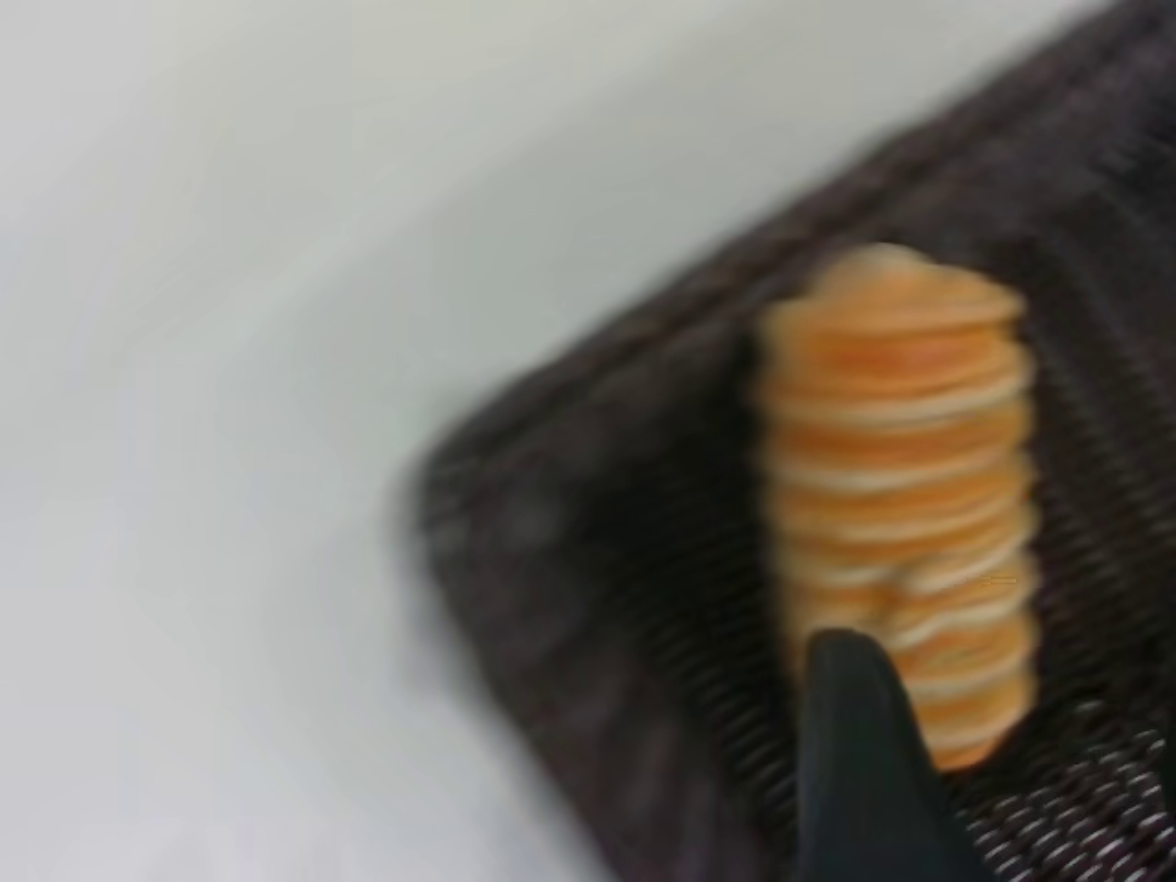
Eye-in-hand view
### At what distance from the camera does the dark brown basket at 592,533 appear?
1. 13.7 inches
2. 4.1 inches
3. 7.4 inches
1

